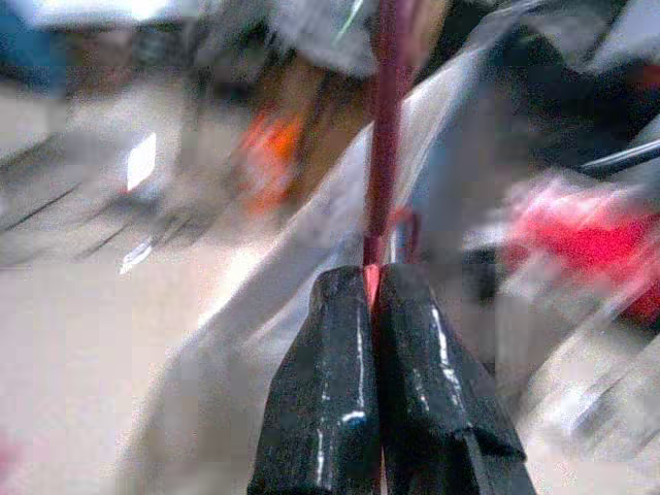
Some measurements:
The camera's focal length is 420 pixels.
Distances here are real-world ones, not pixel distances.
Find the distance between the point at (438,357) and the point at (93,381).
1.022 m

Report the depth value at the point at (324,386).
0.060 m

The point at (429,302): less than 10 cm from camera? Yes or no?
yes

